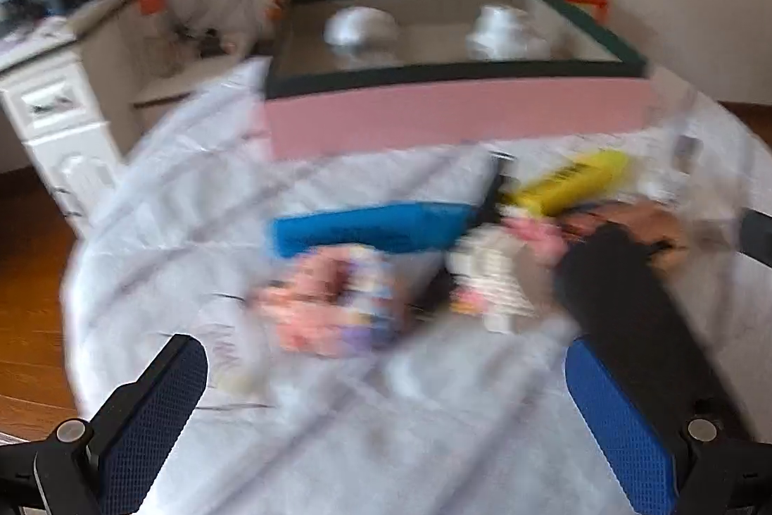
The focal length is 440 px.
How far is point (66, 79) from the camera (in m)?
0.78
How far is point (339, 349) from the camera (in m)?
0.18
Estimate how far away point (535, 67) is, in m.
0.26
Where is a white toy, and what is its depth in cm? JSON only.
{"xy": [484, 259], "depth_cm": 18.4}
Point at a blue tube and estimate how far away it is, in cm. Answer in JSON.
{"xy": [410, 227], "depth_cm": 21.8}
